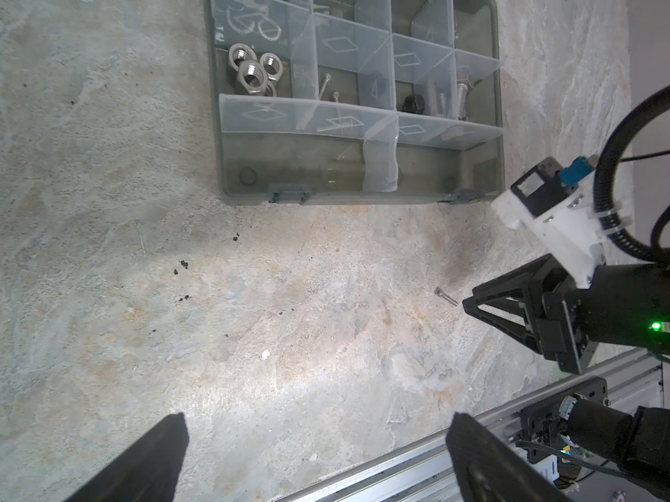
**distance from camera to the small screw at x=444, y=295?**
Roughly 343 mm.

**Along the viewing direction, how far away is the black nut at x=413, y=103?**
Roughly 316 mm.

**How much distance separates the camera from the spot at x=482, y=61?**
Roughly 312 mm.

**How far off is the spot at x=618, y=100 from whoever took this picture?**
Roughly 544 mm.

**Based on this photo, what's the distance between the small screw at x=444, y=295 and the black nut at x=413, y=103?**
Roughly 206 mm.

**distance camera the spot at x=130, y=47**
Roughly 215 mm.

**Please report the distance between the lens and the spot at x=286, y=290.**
Roughly 262 mm.

